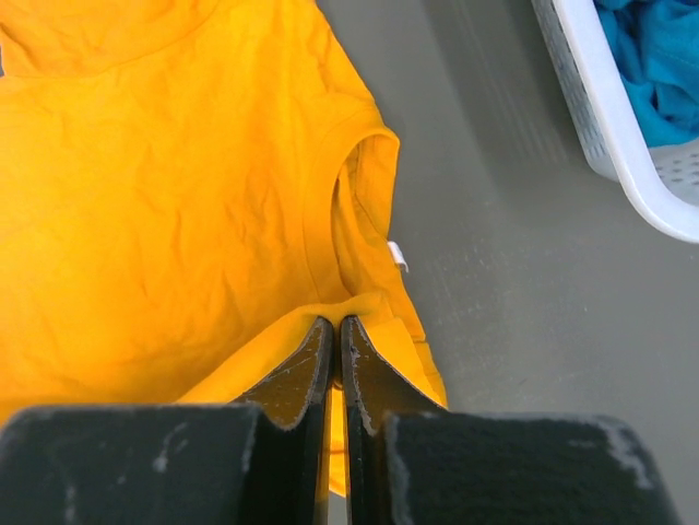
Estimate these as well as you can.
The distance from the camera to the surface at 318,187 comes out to 26.8 centimeters.
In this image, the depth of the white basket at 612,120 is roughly 16.9 centimeters.
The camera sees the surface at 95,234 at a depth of 29.4 centimeters.
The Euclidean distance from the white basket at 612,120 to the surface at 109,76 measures 29.7 centimeters.
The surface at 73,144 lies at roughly 29.1 centimeters from the camera.
